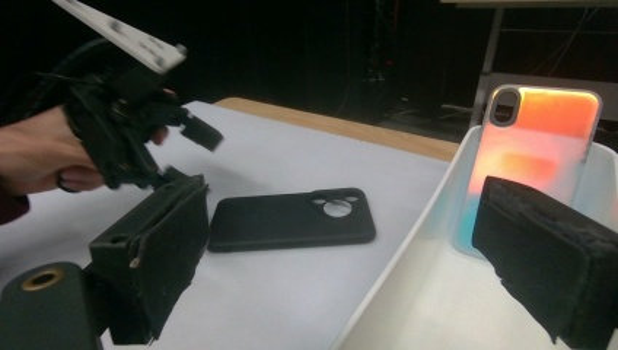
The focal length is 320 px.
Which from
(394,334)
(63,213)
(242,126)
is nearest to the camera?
(394,334)

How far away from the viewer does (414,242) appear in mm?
180

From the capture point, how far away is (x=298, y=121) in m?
0.594

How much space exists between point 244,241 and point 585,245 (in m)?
0.266

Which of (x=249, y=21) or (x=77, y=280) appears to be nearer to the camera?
(x=77, y=280)

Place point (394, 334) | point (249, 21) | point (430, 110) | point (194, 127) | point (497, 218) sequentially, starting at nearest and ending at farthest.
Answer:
point (497, 218) < point (394, 334) < point (194, 127) < point (249, 21) < point (430, 110)

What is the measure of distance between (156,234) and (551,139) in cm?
29.2

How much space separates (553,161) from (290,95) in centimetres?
152.4

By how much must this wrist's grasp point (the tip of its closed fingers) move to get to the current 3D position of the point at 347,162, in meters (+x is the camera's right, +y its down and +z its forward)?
(0.044, -0.022, 0.311)

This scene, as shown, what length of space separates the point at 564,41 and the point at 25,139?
6.179ft

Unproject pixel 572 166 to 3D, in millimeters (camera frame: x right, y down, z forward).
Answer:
(208, -6, 248)

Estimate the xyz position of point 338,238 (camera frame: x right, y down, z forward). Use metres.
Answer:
(0.028, 0.059, 0.293)

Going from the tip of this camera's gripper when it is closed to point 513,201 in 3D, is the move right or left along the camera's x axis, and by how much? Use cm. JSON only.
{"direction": "right", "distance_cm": 4.3}

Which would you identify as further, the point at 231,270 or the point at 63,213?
the point at 63,213

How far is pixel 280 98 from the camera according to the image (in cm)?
171.3

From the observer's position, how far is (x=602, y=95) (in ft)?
4.219

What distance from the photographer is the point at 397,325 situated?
20.7 cm

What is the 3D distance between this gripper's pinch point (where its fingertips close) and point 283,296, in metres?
0.173

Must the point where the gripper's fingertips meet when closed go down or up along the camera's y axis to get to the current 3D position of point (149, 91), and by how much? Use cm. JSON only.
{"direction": "up", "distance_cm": 7.5}

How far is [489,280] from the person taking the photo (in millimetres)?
251

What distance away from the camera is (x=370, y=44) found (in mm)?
1892

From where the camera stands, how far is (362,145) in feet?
1.520

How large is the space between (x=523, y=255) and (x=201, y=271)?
263mm

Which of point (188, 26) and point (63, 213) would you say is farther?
point (188, 26)

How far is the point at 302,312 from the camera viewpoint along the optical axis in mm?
241

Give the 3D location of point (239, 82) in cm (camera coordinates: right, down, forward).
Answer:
(-35.2, -47.1, 162.5)

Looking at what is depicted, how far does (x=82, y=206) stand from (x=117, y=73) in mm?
219
